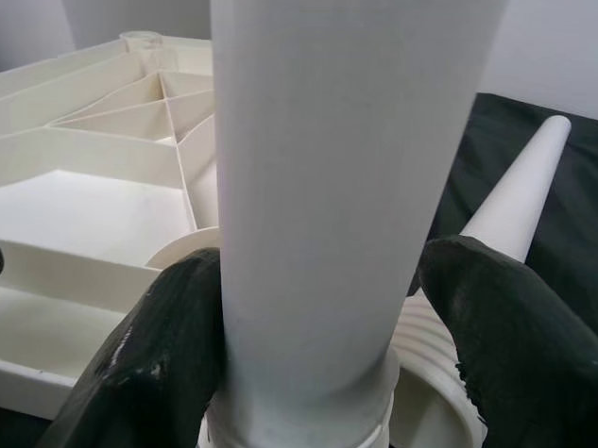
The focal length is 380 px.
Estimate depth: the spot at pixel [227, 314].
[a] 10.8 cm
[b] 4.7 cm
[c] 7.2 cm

[c]

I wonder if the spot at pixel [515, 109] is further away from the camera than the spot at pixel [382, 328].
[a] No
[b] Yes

[b]

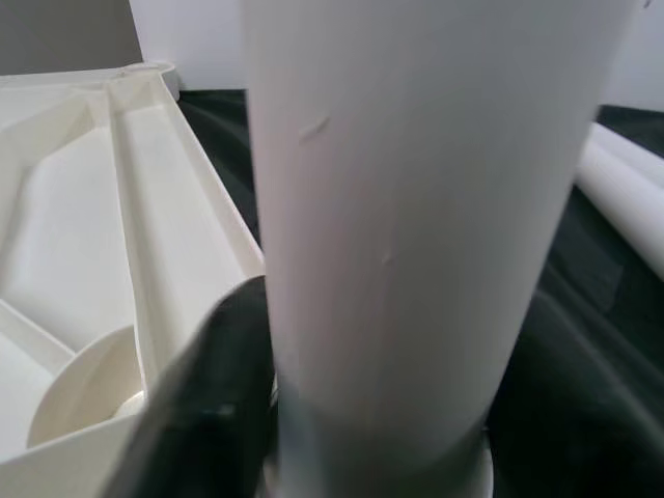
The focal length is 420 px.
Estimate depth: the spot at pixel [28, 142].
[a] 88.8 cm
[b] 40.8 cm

[b]

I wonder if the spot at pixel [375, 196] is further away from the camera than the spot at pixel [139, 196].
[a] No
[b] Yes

[a]

